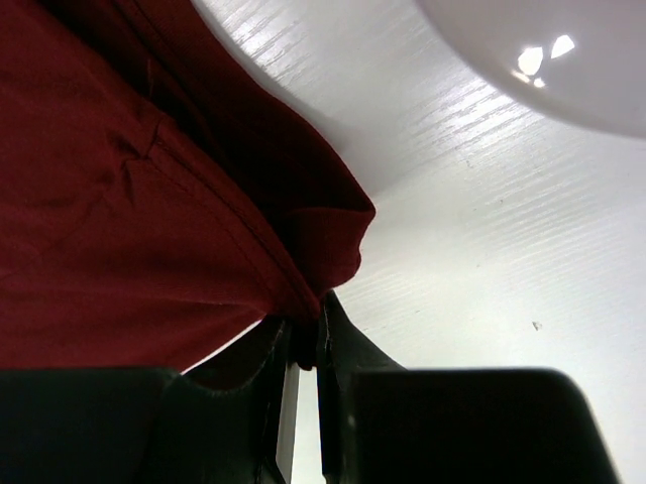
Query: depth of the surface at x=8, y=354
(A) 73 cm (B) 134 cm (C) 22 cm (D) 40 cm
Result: (C) 22 cm
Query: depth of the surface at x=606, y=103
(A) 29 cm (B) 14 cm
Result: (B) 14 cm
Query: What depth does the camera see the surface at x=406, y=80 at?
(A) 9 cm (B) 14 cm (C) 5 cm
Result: (B) 14 cm
